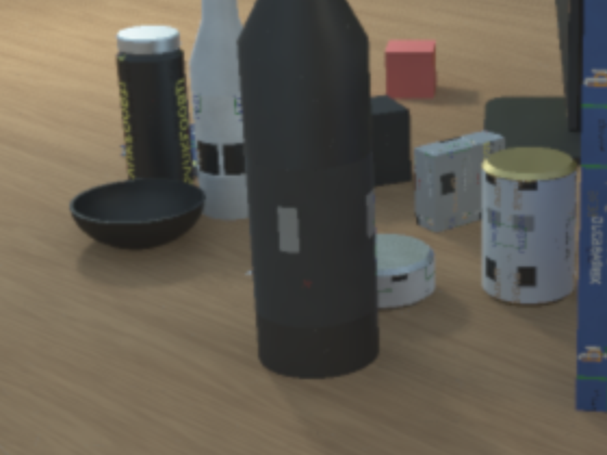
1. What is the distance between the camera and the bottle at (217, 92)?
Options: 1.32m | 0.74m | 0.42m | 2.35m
1.32m
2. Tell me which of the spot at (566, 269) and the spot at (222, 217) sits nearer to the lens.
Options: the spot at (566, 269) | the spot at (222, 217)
the spot at (566, 269)
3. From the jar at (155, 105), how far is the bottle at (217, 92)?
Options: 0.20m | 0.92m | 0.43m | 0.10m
0.10m
